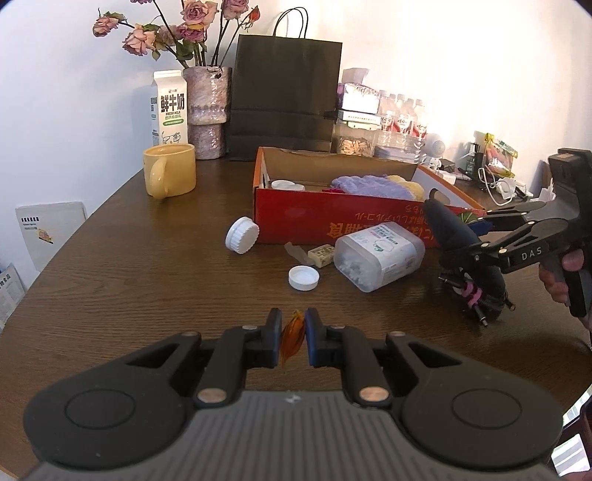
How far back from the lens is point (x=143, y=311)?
22.2 centimetres
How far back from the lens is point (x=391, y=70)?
66.6 centimetres
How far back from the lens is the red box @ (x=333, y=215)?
31.6 centimetres
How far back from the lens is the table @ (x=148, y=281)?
25.6 centimetres
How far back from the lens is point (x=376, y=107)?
60.8 centimetres
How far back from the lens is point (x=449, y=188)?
41.8 centimetres
